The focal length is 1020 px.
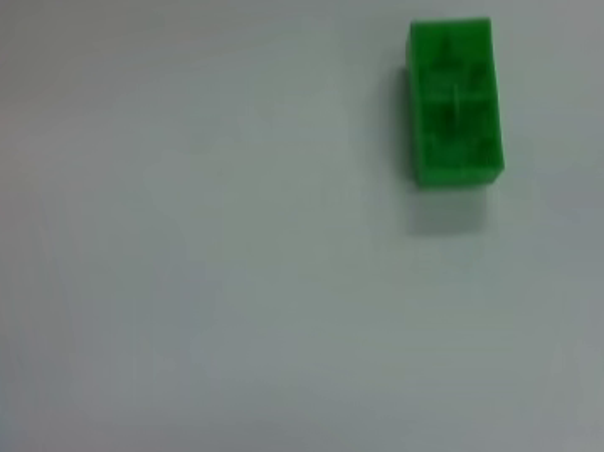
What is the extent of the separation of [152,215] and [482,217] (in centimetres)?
6.6

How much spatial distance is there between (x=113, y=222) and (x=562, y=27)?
0.101 meters

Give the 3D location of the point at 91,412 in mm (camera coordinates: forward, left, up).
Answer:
(194, 40, -36)

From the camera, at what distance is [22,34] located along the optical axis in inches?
8.45

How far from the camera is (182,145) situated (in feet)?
0.685

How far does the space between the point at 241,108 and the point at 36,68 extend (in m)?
0.043

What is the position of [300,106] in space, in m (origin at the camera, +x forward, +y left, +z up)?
(0.212, 0.000, 0.024)

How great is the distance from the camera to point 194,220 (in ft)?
0.671

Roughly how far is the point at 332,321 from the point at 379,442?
0.025 m

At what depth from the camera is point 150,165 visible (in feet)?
0.681

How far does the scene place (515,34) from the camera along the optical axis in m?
0.217

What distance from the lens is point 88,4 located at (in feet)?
0.711

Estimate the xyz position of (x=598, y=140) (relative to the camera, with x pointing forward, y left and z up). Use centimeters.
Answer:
(21.1, -6.0, 1.7)

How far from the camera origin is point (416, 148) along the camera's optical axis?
206mm

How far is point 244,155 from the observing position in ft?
0.684

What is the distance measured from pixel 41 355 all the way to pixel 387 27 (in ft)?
0.319

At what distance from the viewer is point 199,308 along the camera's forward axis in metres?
0.200

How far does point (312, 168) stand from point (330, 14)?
0.034m
